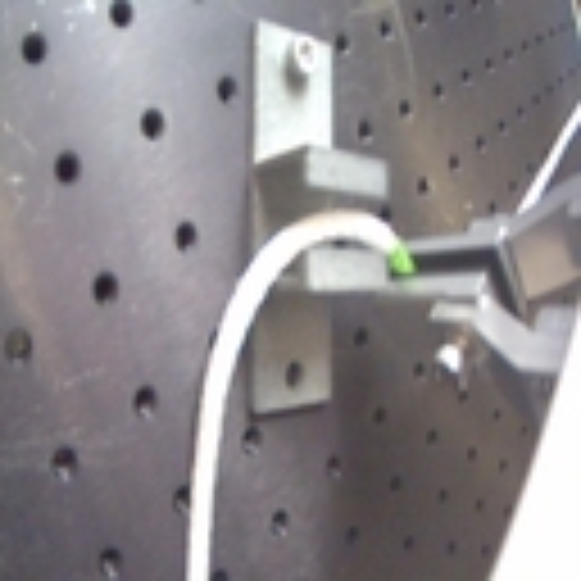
Operator: Can you tell how far the spot at pixel (138, 170) is from the camera?
Robot: roughly 11.9 cm
Operator: Need to know how much deeper the spot at pixel (401, 424) is than the spot at pixel (247, 43).
Robot: roughly 4.5 cm
Operator: Find the distance between the spot at pixel (356, 306) and the camera.
Robot: roughly 16.5 cm
